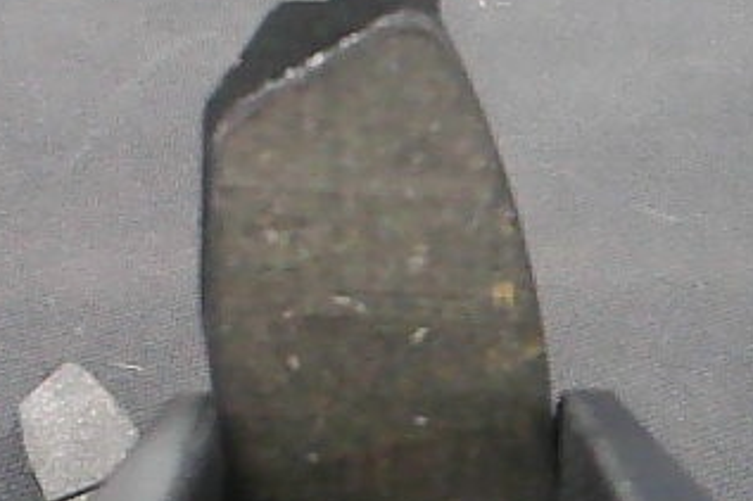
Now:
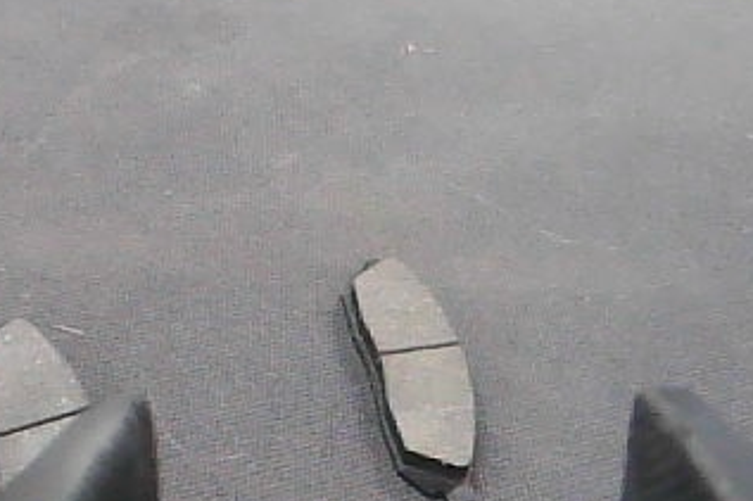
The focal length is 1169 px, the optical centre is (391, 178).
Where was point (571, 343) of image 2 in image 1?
[686, 341]
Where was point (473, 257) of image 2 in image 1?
[568, 246]
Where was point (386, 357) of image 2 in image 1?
hidden
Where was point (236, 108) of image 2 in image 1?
hidden
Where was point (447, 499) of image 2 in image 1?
out of view
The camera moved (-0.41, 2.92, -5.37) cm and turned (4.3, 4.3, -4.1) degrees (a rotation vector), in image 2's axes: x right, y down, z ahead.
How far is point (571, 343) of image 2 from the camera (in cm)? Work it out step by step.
In image 1: (686, 341)
Lens distortion: small
Corrected for the turn = (686, 341) rotated by (-4.3, -4.3, 4.1) degrees = (582, 446)
Parallax in y = 446 - 343 = 103 px
Pixels from centre = 446 - 178 = 268 px
Depth = (focal length * move down - pixels from centre * move ahead) / parallax = (1169 * 2.92 - 268 * (-5.37)) / 103 = (3413.48 - (-1439.16)) / 103 = 4852.64 / 103 = 47.1 cm
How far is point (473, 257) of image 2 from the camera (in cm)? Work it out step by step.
In image 1: (568, 246)
Lens distortion: small
Corrected for the turn = (568, 246) rotated by (-4.3, -4.3, 4.1) degrees = (472, 343)
Parallax in y = 343 - 257 = 86 px
Pixels from centre = 343 - 178 = 165 px
Depth = (focal length * move down - pixels from centre * move ahead) / parallax = (1169 * 2.92 - 165 * (-5.37)) / 86 = (3413.48 - (-886.05)) / 86 = 4299.53 / 86 = 50.0 cm
